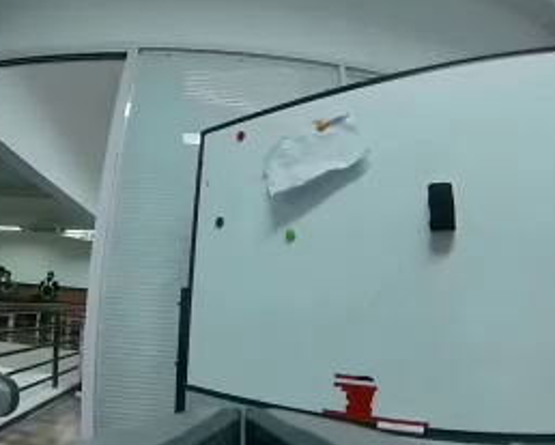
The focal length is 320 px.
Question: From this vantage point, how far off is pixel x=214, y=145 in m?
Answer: 1.12

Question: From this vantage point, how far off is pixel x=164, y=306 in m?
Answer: 1.22

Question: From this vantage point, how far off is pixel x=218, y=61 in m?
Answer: 1.64

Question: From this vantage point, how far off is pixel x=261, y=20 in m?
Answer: 1.76

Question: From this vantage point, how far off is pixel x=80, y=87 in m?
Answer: 2.02

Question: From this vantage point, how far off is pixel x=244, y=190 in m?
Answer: 1.00

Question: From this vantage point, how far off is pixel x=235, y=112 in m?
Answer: 1.56

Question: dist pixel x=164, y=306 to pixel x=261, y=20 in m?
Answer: 1.66

